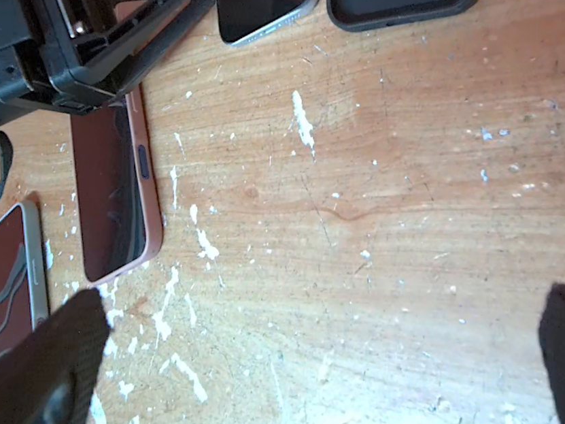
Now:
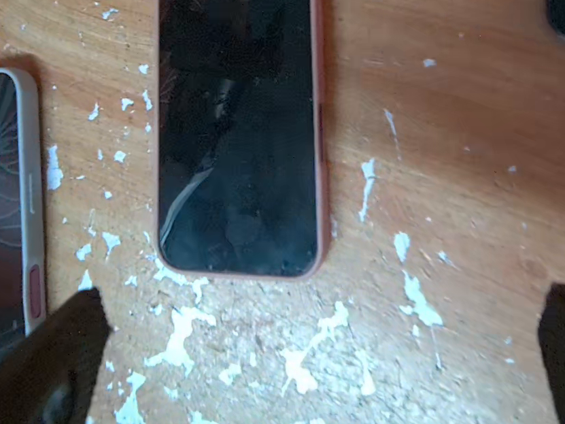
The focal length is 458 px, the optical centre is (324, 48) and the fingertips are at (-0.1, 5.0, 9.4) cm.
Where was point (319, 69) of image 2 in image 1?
[137, 126]
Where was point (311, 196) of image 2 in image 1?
[139, 202]
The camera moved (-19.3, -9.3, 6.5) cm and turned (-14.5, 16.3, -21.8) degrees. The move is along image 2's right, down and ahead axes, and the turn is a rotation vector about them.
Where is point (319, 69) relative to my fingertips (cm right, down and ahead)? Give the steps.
Same point in image 1: (137, 126)
Lens distortion: small
Corrected for the turn = (137, 126) rotated by (14.5, -16.3, 21.8) degrees = (-37, -103)
Shift in x = -37 − 319 = -356 px
Pixels from centre = -37 − 324 = -361 px
Depth = (focal length × move right − pixels from centre × move ahead) / shift = (458 × (-19.3) − (-361) × 6.5) / (-356) = (-8839.4 − (-2346.5)) / (-356) = -6492.9 / (-356) = 18.2 cm
Right of the camera = (x − centre x) × depth / focal length = (319 − 324) × 18.2 / 458 = -0.2 cm
Down from the camera = (y − centre y) × depth / focal length = (69 − 48) × 18.2 / 458 = 0.8 cm
From the fingertips = (right, down, depth) − fingertips = (-0.2, 0.8, 18.2) − (-0.1, 5.0, 9.4) = (-0.1, -4.2, 8.8) cm
Would the fingertips close on that exact spot? no
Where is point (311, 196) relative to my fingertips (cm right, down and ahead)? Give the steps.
Same point in image 1: (139, 202)
Lens distortion: small
Corrected for the turn = (139, 202) rotated by (14.5, -16.3, 21.8) degrees = (-56, -18)
Shift in x = -56 − 311 = -367 px
Pixels from centre = -56 − 324 = -380 px
Depth = (focal length × move right − pixels from centre × move ahead) / shift = (458 × (-19.3) − (-380) × 6.5) / (-367) = (-8839.4 − (-2470)) / (-367) = -6369.4 / (-367) = 17.4 cm
Right of the camera ≈ -0.5 cm
Down from the camera ≈ 5.2 cm
From the fingertips = (right, down, depth) − fingertips = (-0.5, 5.2, 17.4) − (-0.1, 5.0, 9.4) = (-0.4, 0.2, 8.0) cm
Would the fingertips close on that exact spot? no
